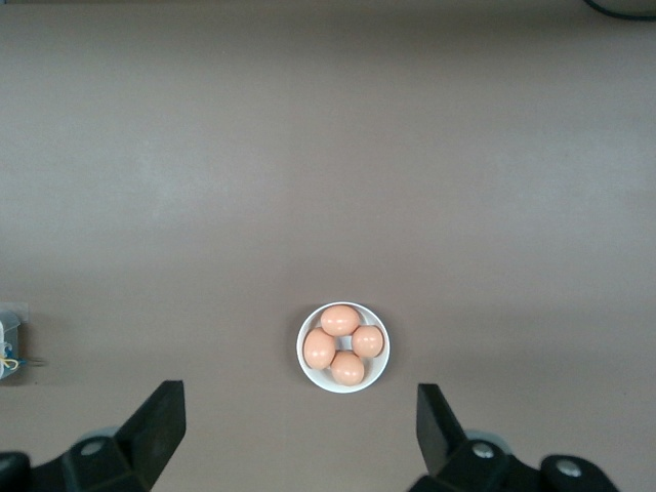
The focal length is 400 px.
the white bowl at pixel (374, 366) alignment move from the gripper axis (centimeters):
7 right / 14 down
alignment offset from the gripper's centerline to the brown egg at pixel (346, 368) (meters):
0.03 right / 0.13 down
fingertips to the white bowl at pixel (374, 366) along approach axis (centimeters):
34
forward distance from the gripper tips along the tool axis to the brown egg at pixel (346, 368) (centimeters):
32
